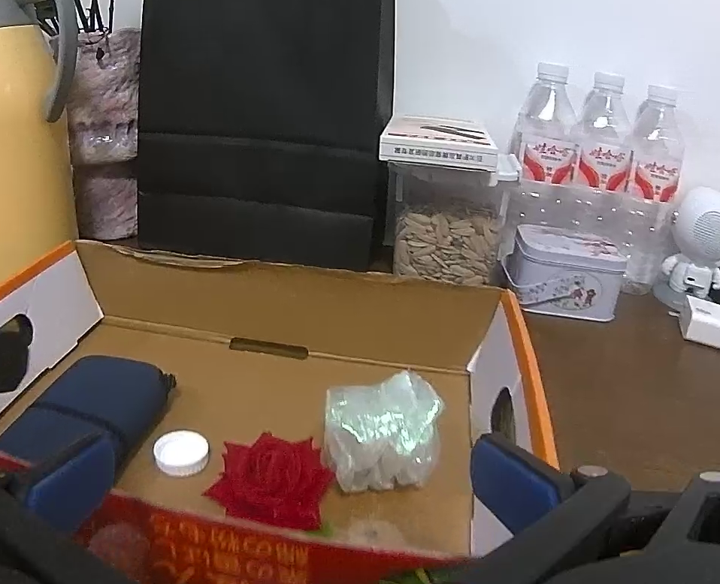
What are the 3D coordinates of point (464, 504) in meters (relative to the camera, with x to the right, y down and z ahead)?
(0.058, 0.113, 0.283)

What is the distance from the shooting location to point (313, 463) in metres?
0.264

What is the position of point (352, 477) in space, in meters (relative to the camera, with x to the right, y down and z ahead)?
(-0.002, 0.091, 0.266)

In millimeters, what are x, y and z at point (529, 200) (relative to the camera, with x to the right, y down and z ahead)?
(176, -94, 558)

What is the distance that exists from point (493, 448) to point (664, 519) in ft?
0.177

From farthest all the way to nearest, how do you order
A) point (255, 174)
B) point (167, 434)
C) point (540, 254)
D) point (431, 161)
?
point (255, 174) > point (540, 254) > point (431, 161) > point (167, 434)

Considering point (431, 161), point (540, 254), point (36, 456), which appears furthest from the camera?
point (540, 254)

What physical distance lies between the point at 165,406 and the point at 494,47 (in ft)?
1.582

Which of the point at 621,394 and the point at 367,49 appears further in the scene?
the point at 367,49

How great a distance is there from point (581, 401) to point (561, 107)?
31.1cm

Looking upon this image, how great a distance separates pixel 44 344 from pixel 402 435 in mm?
260

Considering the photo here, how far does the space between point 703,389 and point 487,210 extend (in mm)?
252

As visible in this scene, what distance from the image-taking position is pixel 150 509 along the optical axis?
0.587 feet

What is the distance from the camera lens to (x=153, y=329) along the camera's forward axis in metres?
0.417

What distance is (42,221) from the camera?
45.6 centimetres

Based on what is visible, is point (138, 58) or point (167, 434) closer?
point (167, 434)

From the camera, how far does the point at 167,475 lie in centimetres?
28.0

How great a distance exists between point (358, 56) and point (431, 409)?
33.4 centimetres

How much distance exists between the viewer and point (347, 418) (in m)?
0.268

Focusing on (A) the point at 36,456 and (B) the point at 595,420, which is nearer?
(A) the point at 36,456

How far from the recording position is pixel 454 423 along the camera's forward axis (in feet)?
1.142

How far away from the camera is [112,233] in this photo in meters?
0.596

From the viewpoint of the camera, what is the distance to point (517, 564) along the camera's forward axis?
6.6 cm
